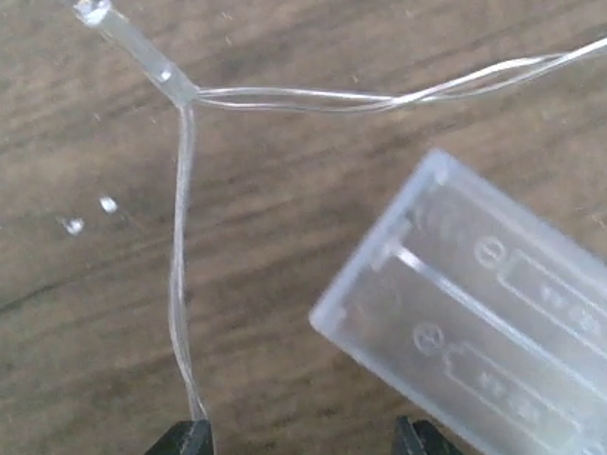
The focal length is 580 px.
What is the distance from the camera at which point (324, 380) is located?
100 mm

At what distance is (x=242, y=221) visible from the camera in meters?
0.105

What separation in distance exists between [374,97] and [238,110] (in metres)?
0.025

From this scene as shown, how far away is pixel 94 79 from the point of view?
4.43 inches

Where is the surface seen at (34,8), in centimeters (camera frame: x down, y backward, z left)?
(-4.4, -11.6, 5.4)

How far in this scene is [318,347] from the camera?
10.1 cm

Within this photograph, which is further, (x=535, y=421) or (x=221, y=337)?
(x=221, y=337)

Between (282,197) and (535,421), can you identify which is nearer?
(535,421)

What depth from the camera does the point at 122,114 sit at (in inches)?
4.37

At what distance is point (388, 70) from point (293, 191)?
27 mm

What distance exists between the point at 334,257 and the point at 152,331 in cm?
3.6

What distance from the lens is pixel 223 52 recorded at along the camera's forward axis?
109 mm

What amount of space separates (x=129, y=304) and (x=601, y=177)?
8.6 centimetres

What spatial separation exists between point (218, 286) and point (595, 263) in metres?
0.062

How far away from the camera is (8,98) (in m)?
0.115

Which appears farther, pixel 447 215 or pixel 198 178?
pixel 198 178

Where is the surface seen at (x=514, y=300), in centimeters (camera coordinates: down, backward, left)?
(1.1, -8.4, -3.1)

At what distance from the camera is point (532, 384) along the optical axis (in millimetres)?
82

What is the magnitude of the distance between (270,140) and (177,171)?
0.73 inches

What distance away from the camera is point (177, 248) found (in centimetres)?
10.6

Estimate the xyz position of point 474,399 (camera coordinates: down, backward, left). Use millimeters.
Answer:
(25, -83, -25)
